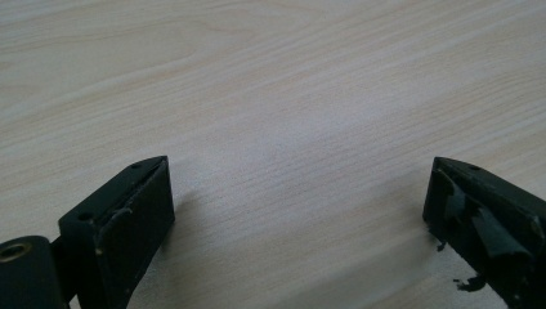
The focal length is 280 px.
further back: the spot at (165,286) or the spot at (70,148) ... The spot at (70,148).
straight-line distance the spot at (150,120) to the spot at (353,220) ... 93 mm.
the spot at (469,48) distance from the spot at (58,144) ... 193 mm.
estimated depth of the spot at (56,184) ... 109 mm.
